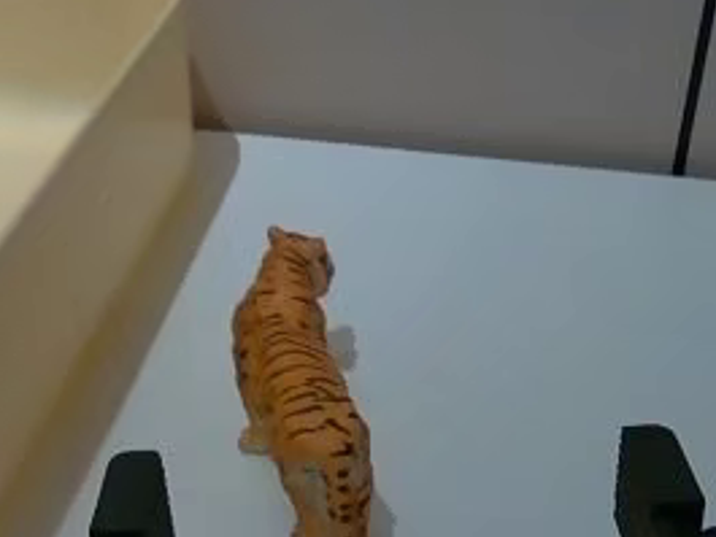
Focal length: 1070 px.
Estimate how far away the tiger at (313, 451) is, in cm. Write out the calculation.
Actual size: about 2.4 cm
Opposite edges: (270, 457), (369, 445)
Size in the image = sqrt((369 - 270)^2 + (457 - 445)^2) = 100 px
Depth = focal length * actual size / size in the image = 1070 * 2.4 / 100 = 25.7 cm
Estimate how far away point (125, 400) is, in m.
0.324
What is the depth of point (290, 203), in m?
0.402
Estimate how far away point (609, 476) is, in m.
0.305
